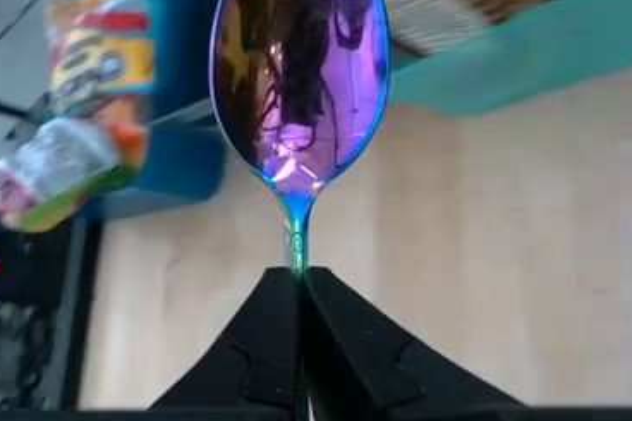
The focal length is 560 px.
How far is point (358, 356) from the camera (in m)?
0.069
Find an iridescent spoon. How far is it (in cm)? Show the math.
Location: (297, 79)
Opposite edges: (212, 90), (387, 90)
Apparent size = 387 - 212 = 175 px
True size: about 3.2 cm
Distance from the camera = focal length * true size / apparent size = 560 * 3.2 / 175 = 10.2 cm
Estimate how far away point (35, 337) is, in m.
2.669
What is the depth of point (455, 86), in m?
0.217
